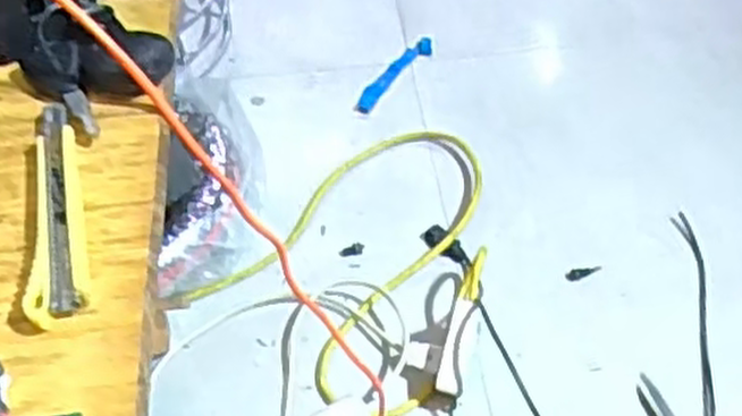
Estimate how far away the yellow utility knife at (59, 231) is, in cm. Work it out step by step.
Edge pixels: (65, 109), (45, 330)
True span across the line of sight ≈ 9.8 cm
Apparent span = √((65 − 45)² + (330 − 109)²) = 222 px
Focal length ≈ 900 px
Depth = focal length × true span ÷ apparent span = 900 × 9.8 ÷ 222 = 39.7 cm
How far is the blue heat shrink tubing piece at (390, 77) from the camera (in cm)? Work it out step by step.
Edge pixels: (356, 111), (431, 39)
True span across the line of sight ≈ 15.0 cm
Apparent span = √((431 − 356)² + (111 − 39)²) = 104 px
Depth = focal length × true span ÷ apparent span = 900 × 15.0 ÷ 104 = 129.8 cm
